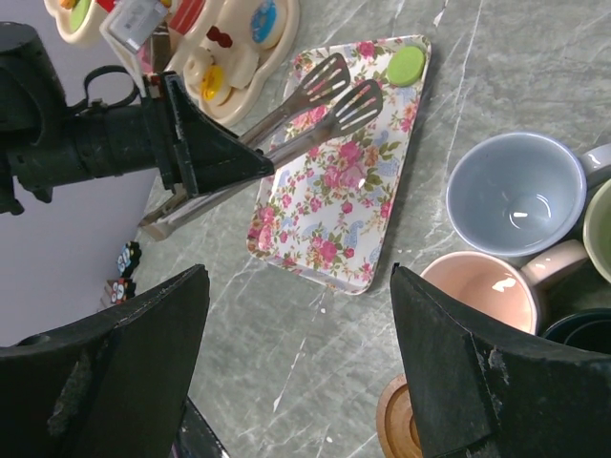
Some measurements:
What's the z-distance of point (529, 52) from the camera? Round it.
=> Approx. 35 cm
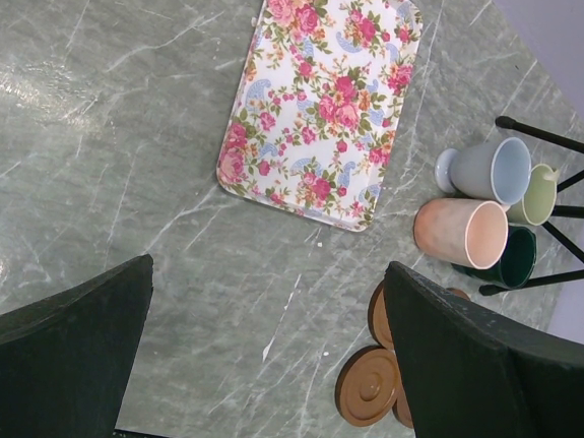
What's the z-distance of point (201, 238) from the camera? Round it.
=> Approx. 41 cm
